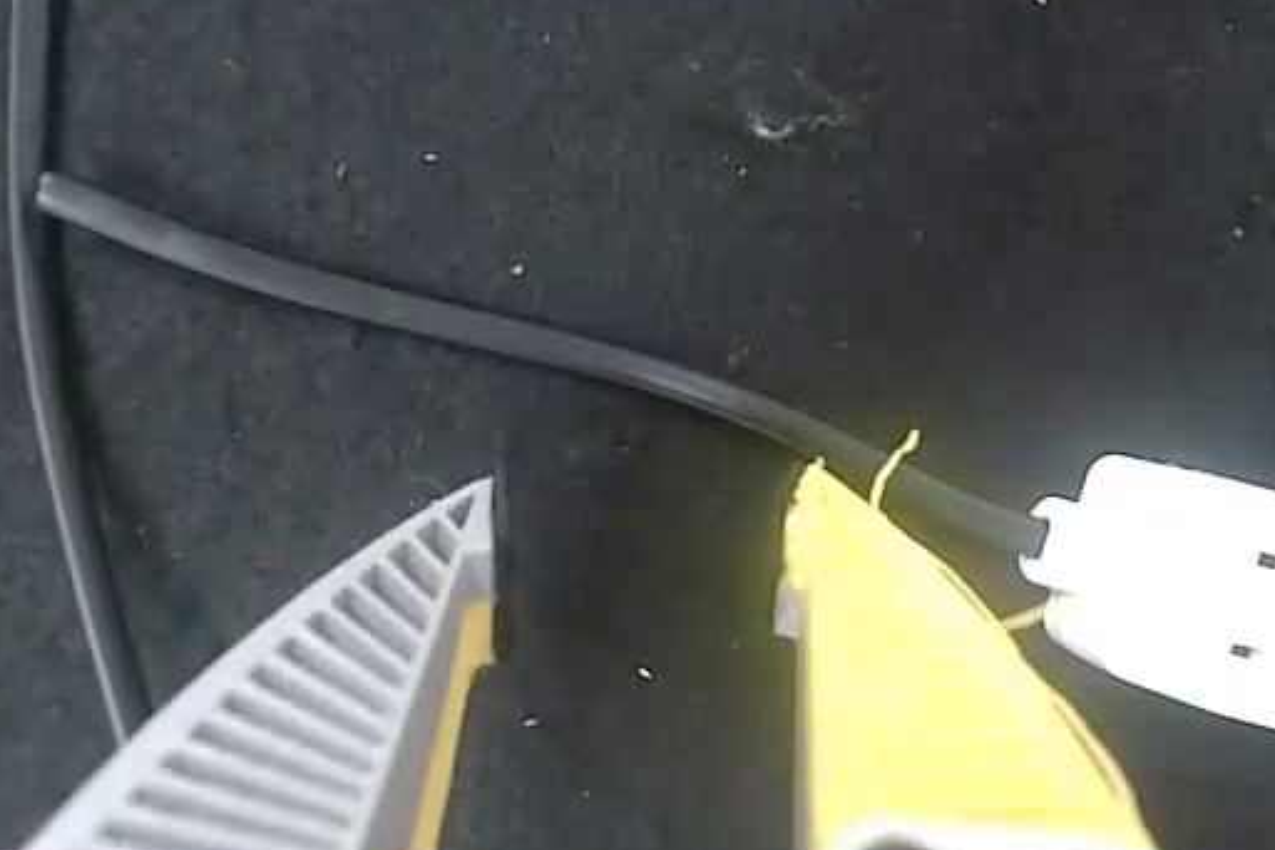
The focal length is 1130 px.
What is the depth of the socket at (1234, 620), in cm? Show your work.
Physical size ≈ 2.9 cm
Edges: (1211, 711), (1268, 490)
Size in the image = √((1268 - 1211)² + (711 - 490)²) = 228 px
Distance from the camera = focal length · physical size / size in the image = 1130 · 2.9 / 228 = 14.4 cm
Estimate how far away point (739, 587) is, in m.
0.150
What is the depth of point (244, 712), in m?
0.094
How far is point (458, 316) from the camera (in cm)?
14.5
